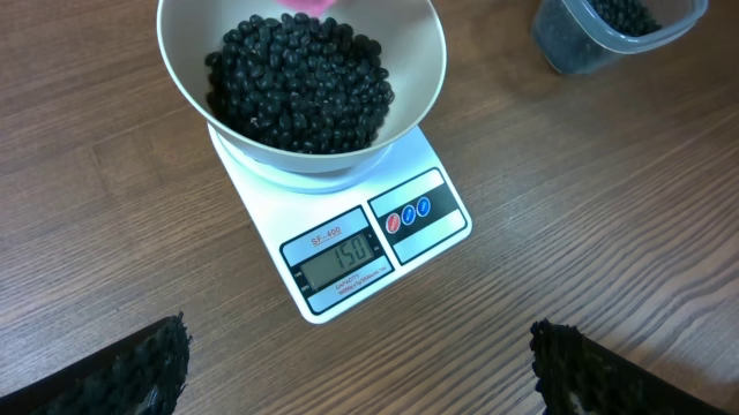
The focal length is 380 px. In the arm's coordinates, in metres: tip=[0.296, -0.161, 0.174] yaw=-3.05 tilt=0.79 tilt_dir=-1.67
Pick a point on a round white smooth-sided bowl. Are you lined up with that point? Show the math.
Round white smooth-sided bowl: at (398, 22)
Going straight down, the gripper lands at: (320, 333)
Error right in the picture ~ 0.041 m
Error up in the picture ~ 0.215 m
Picture right, in the arm's axes = (cos(yaw), sin(yaw)) = (cos(-3.05), sin(-3.05)) = (-0.996, -0.091)
Picture up, in the arm's axes = (-sin(yaw), cos(yaw)) = (0.091, -0.996)
Move = error right * picture right + error up * picture up = 0.041 * (-0.996, -0.091) + 0.215 * (0.091, -0.996) = (-0.021, -0.218) m
Target = tip + move = (0.296, -0.161) + (-0.021, -0.218) = (0.275, -0.379) m
Distance to move = sqrt((-0.021)**2 + (-0.218)**2) = 0.219 m
Lined up (within 0.02 m)? 0.219 >= 0.02, so no
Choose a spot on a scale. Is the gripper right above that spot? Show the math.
Scale: at (355, 223)
Going straight down, the gripper lands at: (320, 333)
Error right in the picture ~ 0.020 m
Error up in the picture ~ 0.077 m
Picture right, in the arm's axes = (cos(yaw), sin(yaw)) = (cos(-3.05), sin(-3.05)) = (-0.996, -0.091)
Picture up, in the arm's axes = (-sin(yaw), cos(yaw)) = (0.091, -0.996)
Move = error right * picture right + error up * picture up = 0.020 * (-0.996, -0.091) + 0.077 * (0.091, -0.996) = (-0.013, -0.079) m
Target = tip + move = (0.296, -0.161) + (-0.013, -0.079) = (0.283, -0.240) m
Distance to move = sqrt((-0.013)**2 + (-0.079)**2) = 0.080 m
Lined up (within 0.02 m)? 0.080 >= 0.02, so no
